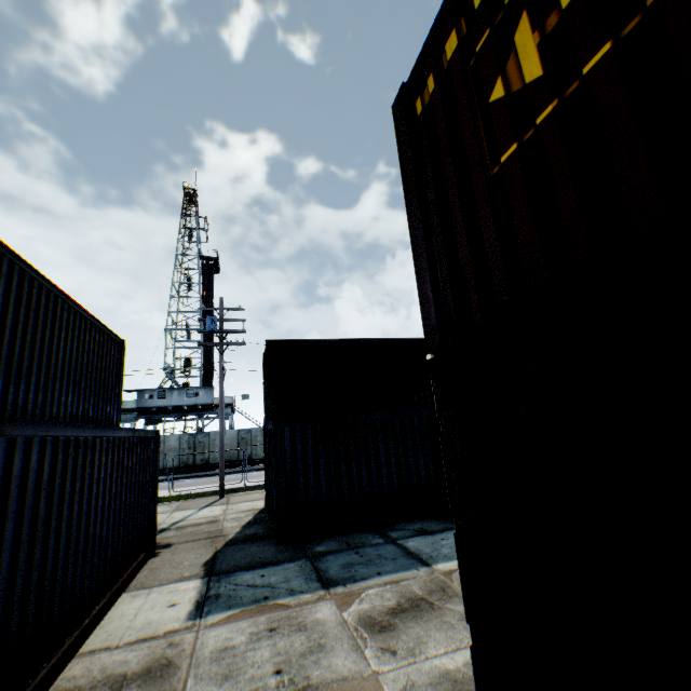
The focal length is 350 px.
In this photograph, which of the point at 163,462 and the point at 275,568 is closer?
the point at 275,568

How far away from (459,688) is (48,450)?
5.22 metres

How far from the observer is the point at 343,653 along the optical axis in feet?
13.6

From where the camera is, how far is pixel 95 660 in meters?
4.46

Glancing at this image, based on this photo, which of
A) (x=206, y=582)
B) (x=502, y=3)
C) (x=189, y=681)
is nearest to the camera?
(x=502, y=3)

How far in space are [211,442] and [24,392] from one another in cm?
2741

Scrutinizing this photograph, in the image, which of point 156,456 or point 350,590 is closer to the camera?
point 350,590

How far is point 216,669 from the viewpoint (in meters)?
4.07

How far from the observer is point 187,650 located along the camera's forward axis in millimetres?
4496

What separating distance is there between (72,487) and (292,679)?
373 cm

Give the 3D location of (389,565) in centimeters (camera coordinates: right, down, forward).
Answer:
(84, 424, 667)

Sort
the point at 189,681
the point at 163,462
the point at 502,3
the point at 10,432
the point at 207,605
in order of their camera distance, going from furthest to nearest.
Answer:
the point at 163,462 → the point at 207,605 → the point at 189,681 → the point at 10,432 → the point at 502,3

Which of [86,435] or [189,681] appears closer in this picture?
[189,681]

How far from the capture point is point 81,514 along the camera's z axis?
4965 millimetres

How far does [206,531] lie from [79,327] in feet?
22.0

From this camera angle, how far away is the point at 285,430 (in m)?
9.34

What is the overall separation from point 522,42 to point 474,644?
389 centimetres

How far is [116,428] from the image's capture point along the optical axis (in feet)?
20.7

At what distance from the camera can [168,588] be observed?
21.2 ft

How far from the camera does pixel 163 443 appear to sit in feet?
99.7

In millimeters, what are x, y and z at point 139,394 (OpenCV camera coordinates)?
(-20222, 4830, 33969)

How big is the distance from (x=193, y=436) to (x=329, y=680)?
30936 mm

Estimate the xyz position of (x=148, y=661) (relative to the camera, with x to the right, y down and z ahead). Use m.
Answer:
(-2.48, 3.97, 4.34)
